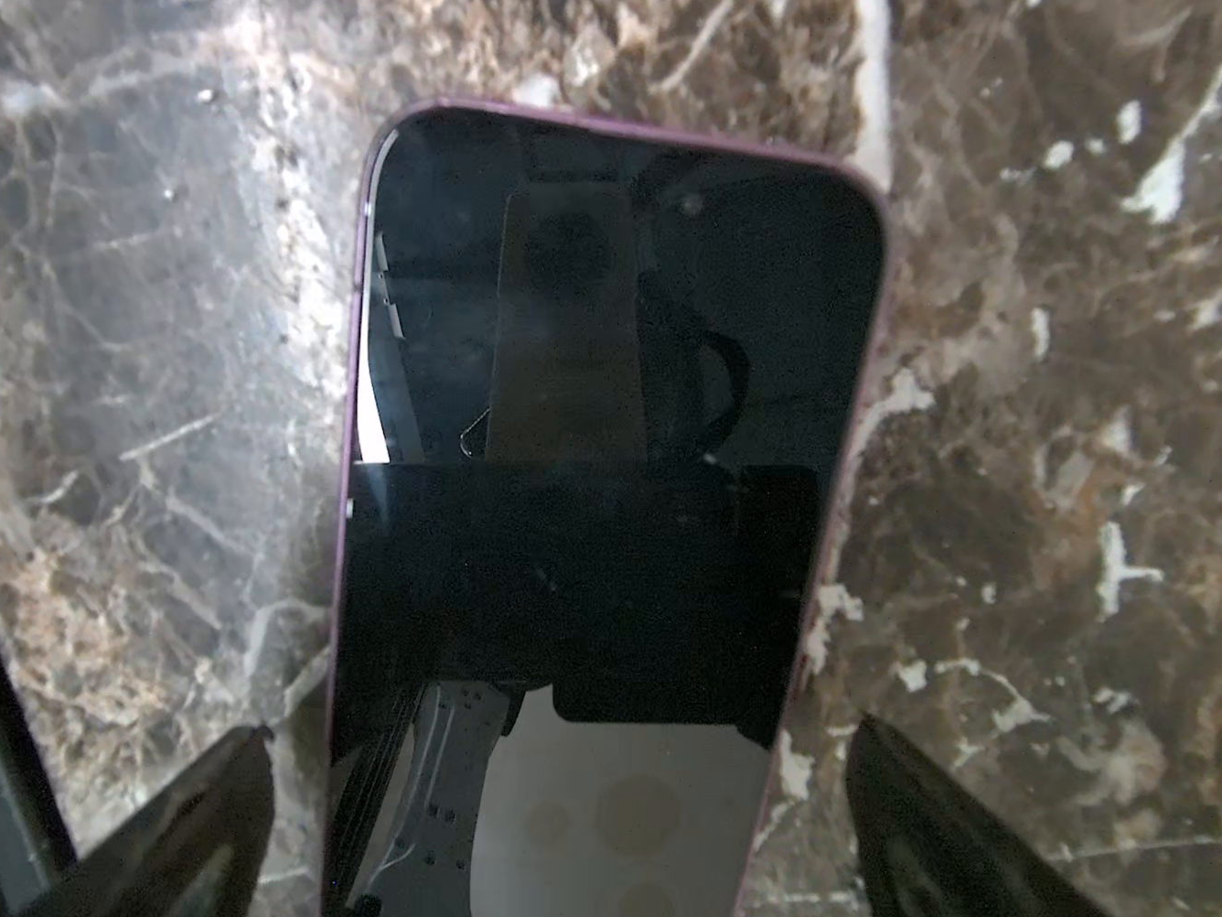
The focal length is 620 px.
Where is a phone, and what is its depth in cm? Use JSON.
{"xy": [616, 317], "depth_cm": 9.2}
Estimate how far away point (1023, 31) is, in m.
0.085
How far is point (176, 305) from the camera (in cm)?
9.1
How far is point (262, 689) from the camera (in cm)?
10.3
